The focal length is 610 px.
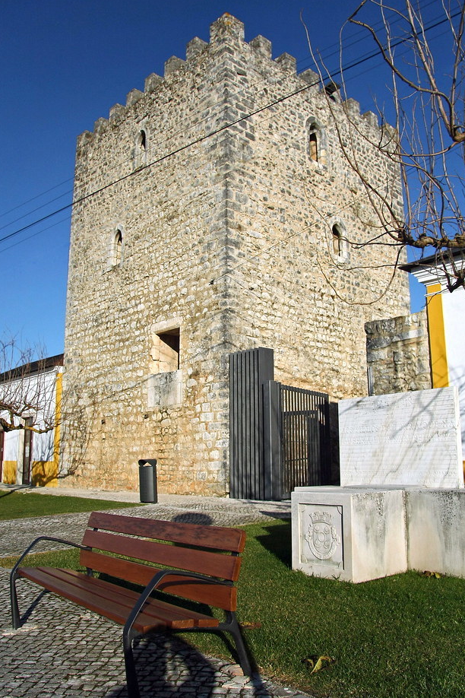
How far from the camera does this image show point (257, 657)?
10.7ft

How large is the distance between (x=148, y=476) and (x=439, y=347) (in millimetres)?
5531

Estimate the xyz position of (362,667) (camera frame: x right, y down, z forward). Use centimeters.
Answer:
(64, 156, 302)

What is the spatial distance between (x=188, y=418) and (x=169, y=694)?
9718 mm

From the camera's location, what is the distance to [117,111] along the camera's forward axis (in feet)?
53.2

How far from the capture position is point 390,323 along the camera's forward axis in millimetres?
9841

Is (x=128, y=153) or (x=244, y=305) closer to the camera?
(x=244, y=305)

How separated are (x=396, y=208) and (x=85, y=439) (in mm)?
10631

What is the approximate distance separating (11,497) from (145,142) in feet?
29.7

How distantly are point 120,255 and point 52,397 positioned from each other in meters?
5.88

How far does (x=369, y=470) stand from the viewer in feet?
21.1

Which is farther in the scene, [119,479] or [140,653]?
[119,479]

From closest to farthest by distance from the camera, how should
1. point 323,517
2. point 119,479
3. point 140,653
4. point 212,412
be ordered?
point 140,653 → point 323,517 → point 212,412 → point 119,479

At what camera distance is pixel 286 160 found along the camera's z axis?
1408cm

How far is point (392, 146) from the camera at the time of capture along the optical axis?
13865 millimetres

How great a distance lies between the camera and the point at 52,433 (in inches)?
723

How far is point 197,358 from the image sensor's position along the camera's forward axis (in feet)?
40.8

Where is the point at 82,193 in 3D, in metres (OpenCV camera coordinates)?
(-4.24, -4.39, 17.00)

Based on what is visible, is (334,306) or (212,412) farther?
(334,306)

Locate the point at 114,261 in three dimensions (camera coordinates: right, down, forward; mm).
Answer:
(-3046, -2244, 15567)

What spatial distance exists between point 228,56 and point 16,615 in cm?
1210

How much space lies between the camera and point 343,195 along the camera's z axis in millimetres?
15626

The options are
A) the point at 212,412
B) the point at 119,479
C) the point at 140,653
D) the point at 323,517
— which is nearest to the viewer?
the point at 140,653
